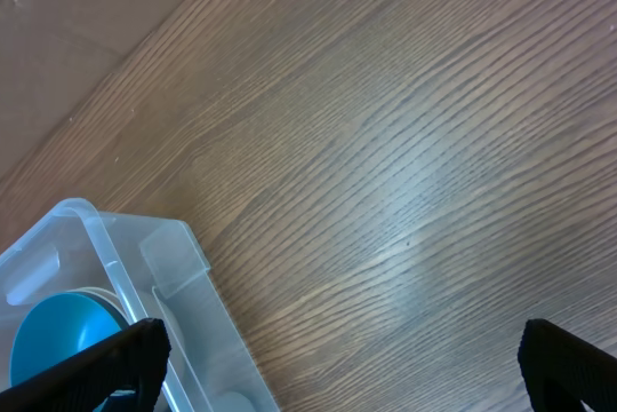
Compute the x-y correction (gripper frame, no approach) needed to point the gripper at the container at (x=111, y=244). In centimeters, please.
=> 18.7 to the left, then 8.4 down
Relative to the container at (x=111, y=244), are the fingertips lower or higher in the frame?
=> lower
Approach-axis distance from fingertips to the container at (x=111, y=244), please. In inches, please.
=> 7.4
